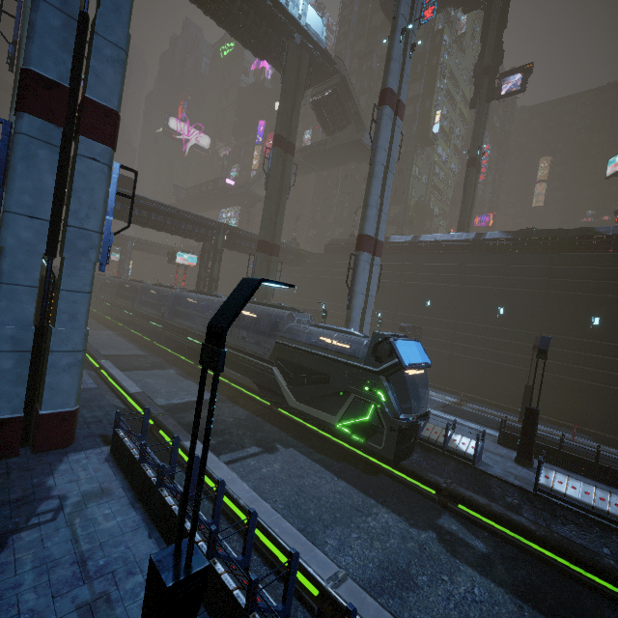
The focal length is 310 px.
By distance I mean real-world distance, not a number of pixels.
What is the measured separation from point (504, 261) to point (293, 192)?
4432 centimetres

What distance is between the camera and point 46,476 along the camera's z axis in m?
7.99

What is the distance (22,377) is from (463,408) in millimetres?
22758

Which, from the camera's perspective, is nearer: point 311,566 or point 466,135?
point 311,566

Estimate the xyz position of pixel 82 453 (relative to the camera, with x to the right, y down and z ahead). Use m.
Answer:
(-6.77, 4.31, 9.23)

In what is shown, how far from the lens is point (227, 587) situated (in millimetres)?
5000

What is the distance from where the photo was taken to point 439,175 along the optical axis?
167ft

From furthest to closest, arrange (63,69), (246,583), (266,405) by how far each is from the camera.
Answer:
(266,405), (63,69), (246,583)

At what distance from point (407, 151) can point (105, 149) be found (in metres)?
45.1

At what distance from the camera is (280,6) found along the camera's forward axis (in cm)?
2617

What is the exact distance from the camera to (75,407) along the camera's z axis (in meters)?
9.39

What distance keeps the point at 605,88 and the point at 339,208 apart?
69.1m

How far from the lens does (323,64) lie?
31.1 meters

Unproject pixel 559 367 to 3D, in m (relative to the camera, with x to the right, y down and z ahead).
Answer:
(17.95, 4.19, 22.14)

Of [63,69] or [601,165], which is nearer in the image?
[63,69]

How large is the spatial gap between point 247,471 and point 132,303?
30.8 metres

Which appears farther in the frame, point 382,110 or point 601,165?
point 601,165

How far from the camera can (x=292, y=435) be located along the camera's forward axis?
1518 cm

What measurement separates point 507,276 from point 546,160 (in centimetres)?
7069

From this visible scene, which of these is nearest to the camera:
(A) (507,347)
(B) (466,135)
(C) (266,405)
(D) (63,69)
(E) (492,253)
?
(D) (63,69)

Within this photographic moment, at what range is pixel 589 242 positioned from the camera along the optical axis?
2220 cm

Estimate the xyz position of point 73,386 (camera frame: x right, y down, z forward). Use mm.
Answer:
(-7039, 2327, 9250)

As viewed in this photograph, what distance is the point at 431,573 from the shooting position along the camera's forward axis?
8.17 meters
